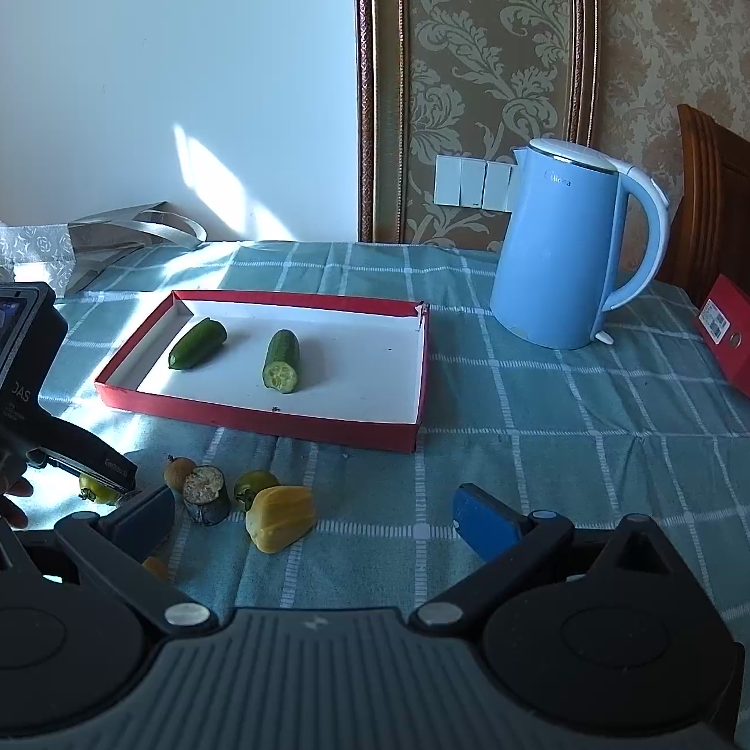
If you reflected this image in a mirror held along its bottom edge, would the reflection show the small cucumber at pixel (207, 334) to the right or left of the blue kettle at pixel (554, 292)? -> left
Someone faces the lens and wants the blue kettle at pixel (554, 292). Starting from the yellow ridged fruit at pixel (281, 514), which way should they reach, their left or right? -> left
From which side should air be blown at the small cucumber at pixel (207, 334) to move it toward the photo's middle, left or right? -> left
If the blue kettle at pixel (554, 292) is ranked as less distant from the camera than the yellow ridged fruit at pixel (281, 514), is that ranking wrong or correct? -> wrong
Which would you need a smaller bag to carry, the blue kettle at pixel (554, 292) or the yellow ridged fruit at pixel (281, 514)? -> the yellow ridged fruit
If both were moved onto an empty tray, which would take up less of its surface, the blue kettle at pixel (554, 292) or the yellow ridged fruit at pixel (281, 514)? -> the yellow ridged fruit
